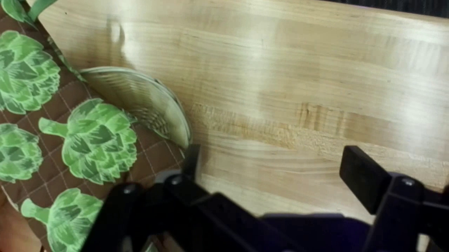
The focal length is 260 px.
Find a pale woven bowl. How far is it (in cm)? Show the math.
Pixel: (140, 95)
Endpoints: (98, 67), (189, 129)
Span in pixels = √((189 − 98)² + (129 − 67)²) = 110 px
Physical span ≈ 11.1 cm
Depth = focal length × physical span ÷ span in pixels = 260 × 11.1 ÷ 110 = 26.2 cm
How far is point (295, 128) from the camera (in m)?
0.278
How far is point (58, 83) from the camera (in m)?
0.233
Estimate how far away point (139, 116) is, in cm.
29.6
